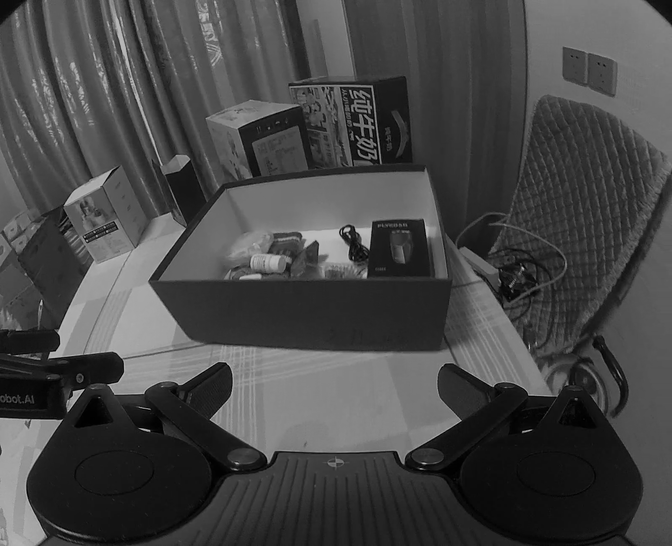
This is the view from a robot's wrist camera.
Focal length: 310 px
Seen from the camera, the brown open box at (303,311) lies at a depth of 320 millimeters.
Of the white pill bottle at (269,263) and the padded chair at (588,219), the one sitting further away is the padded chair.
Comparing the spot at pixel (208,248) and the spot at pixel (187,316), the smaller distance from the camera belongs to the spot at pixel (187,316).
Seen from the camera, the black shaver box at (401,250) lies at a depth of 402 millimeters.
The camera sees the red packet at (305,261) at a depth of 445 millimeters.
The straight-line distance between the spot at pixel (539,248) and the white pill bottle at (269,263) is 728 millimeters.
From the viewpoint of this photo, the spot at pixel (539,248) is 736 millimeters away.
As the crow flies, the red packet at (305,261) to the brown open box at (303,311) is 140 millimeters.
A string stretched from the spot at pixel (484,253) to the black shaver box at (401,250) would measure 707 millimeters.
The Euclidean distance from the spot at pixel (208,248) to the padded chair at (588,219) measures 775 millimeters.
